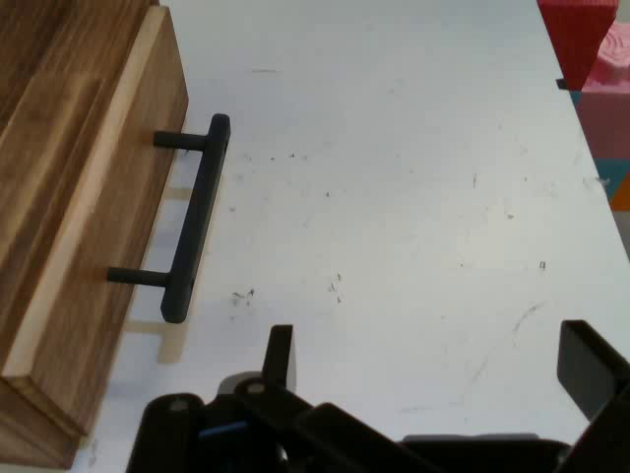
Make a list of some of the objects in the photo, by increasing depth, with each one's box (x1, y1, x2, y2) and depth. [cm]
- wooden drawer box: [0, 0, 188, 467], 39.8 cm
- red object: [537, 0, 619, 91], 87.2 cm

